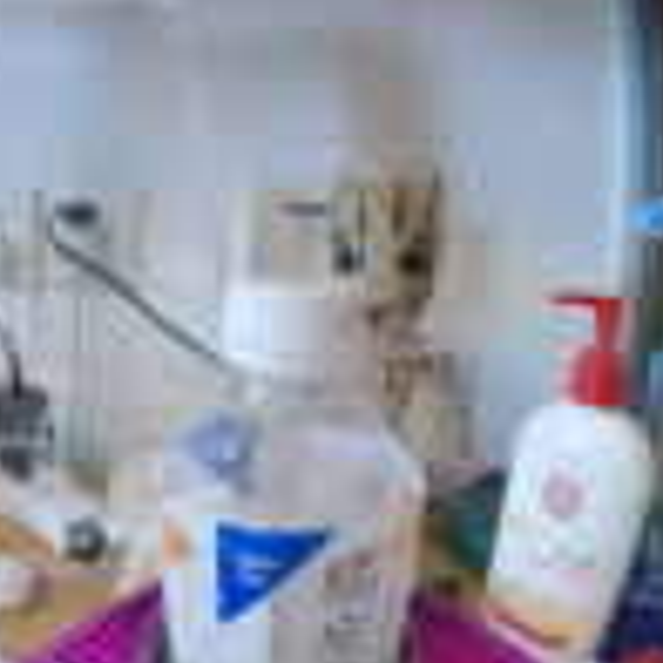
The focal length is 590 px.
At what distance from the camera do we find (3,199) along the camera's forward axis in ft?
1.448

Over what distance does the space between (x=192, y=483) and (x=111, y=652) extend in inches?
1.67

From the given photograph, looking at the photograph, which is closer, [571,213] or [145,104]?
[145,104]

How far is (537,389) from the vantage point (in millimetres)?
499

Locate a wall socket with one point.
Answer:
[84,253]

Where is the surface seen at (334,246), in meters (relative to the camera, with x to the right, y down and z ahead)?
(0.002, -0.046, 0.322)

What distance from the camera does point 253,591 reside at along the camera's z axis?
0.304ft

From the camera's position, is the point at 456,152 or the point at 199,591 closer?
the point at 199,591

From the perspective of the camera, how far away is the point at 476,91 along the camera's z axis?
0.448 m

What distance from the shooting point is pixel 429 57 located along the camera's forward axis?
44.1 centimetres

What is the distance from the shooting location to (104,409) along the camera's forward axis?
0.481 metres

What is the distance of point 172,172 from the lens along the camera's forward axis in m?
0.447

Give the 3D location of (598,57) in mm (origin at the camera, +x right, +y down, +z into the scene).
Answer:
(242, -242, 444)

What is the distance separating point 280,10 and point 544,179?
0.843ft

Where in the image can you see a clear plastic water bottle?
[287,578]

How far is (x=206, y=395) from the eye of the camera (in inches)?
19.01

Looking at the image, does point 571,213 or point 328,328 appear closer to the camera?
point 328,328

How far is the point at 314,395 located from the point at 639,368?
1.470 feet

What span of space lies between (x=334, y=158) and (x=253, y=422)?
1.256 feet
